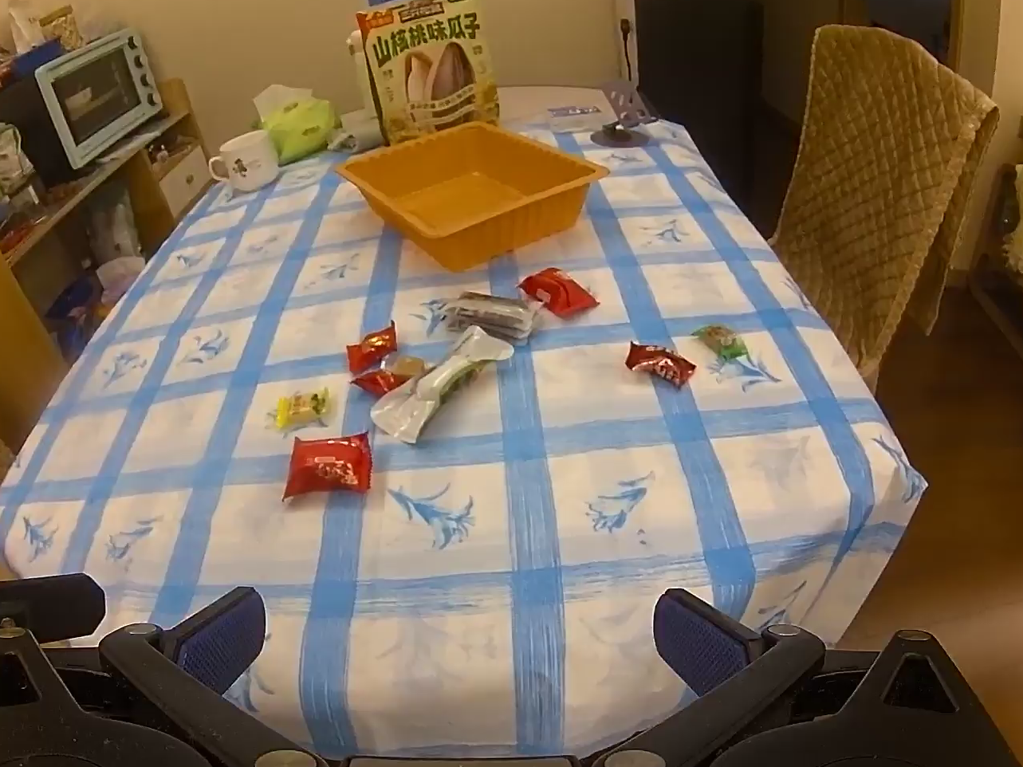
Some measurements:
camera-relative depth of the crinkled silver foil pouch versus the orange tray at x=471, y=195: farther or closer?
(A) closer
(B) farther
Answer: A
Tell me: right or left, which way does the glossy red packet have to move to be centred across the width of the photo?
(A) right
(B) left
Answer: A
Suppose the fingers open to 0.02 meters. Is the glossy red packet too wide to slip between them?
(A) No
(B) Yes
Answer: B
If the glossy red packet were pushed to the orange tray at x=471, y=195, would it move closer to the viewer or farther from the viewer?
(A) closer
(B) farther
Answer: B
